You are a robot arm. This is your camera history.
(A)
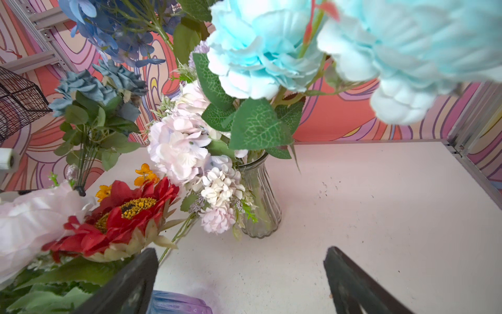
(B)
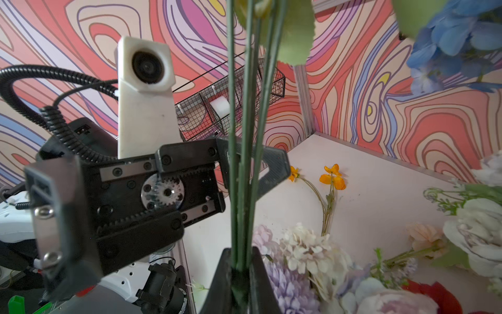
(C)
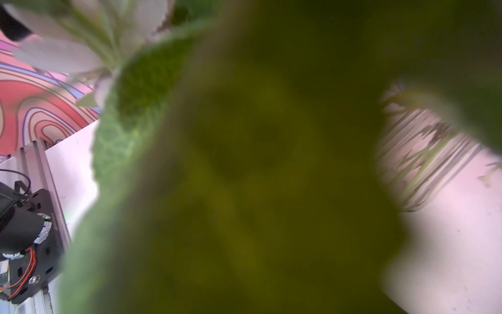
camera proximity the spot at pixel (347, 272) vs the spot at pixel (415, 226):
the spot at pixel (347, 272)
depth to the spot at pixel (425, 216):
268 millimeters
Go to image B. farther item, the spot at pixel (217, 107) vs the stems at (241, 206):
the spot at pixel (217, 107)
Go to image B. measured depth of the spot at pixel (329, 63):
635 millimeters
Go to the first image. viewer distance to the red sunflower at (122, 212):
140 millimeters
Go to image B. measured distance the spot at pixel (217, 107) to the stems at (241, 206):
474 millimeters
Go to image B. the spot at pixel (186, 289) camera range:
497 millimeters
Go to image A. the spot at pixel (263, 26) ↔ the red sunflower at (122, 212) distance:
157 millimeters
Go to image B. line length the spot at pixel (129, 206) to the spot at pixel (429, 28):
306 millimeters
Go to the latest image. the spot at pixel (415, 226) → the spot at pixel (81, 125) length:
817 millimeters
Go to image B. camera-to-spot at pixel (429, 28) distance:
169 millimeters
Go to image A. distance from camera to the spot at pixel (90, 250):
115 millimeters
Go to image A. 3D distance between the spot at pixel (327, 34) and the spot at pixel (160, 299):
277 millimeters
